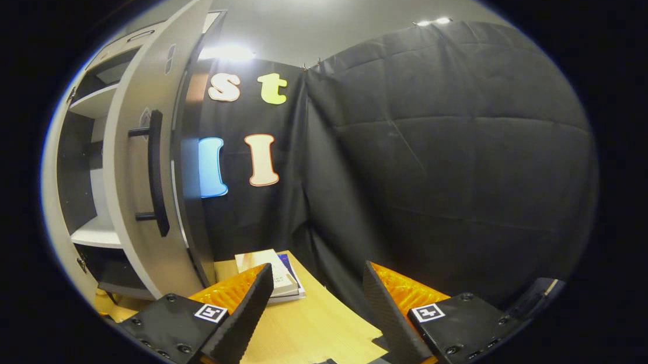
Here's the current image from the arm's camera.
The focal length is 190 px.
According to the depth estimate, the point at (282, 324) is 0.394 meters from the camera.
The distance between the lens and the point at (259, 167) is 0.909 meters.
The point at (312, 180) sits 1.005 meters from the camera.
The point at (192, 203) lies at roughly 0.389 meters from the camera.
